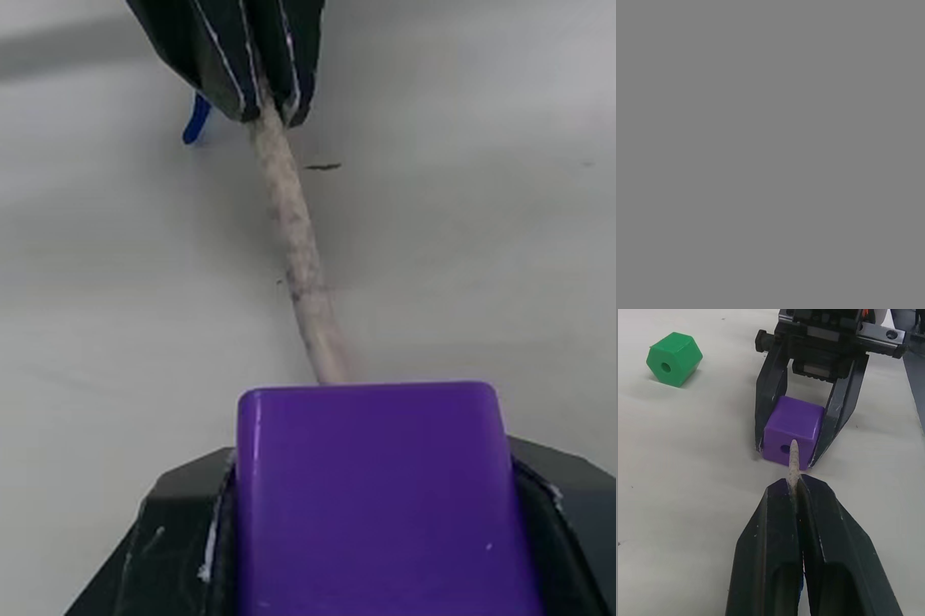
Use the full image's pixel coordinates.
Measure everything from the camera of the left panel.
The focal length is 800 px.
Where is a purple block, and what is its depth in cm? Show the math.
Position in the image: (387, 540)
Edge pixels: (241, 556), (527, 551)
Span in the image = sqrt((527 - 241)^2 + (556 - 551)^2) = 286 px
True span ≈ 2.7 cm
Distance from the camera = focal length * true span / span in the image = 800 * 2.7 / 286 = 7.6 cm
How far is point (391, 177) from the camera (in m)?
0.133
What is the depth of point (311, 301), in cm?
11.1
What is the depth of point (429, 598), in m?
0.071
